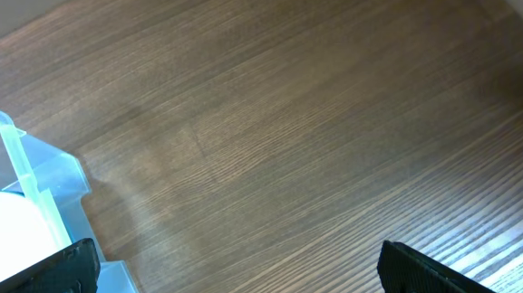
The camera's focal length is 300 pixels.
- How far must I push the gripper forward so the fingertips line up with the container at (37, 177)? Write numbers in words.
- seventeen centimetres
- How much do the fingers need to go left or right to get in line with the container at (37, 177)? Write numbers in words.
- twenty centimetres to the left
